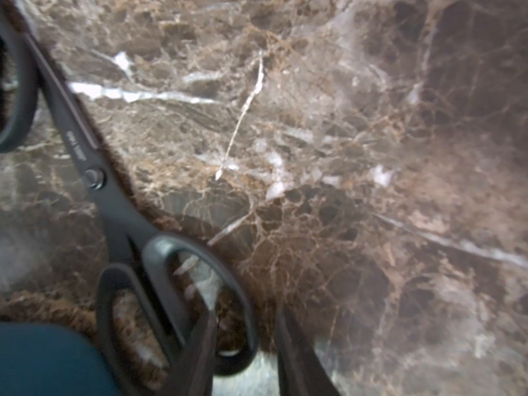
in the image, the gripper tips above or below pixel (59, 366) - above
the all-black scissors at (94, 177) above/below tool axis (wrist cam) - up 2 inches
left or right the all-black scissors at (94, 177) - left
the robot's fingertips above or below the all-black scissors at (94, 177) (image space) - below
